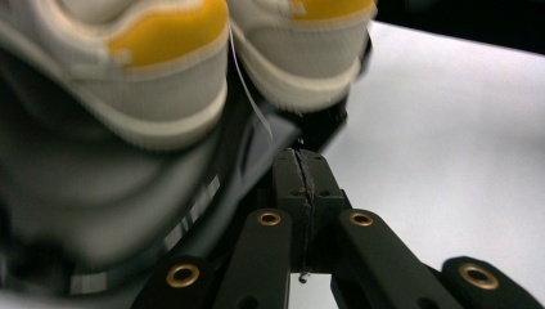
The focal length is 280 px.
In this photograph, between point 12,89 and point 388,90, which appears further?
point 388,90

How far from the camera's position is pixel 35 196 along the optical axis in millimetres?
118

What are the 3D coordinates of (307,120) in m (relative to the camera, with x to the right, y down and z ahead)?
(0.038, -0.037, 0.301)

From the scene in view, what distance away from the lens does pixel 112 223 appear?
0.129 m

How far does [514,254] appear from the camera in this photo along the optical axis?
210mm

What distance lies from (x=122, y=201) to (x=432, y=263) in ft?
0.703

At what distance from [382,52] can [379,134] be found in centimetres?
17.9

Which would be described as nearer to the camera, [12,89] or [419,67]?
[12,89]

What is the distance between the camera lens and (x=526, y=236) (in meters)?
0.220

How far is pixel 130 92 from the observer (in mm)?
108

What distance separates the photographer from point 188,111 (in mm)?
127

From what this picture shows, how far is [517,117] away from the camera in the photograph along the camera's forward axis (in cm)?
31.2

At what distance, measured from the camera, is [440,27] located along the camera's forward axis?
17.93 inches

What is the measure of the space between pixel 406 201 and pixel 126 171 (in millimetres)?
220

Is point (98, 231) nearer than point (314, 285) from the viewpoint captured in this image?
Yes

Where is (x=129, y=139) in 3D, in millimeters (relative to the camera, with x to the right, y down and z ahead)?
(-68, -7, 132)

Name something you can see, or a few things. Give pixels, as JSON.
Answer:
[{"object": "loose lace", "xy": [250, 97]}]

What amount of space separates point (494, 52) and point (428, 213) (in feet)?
1.040
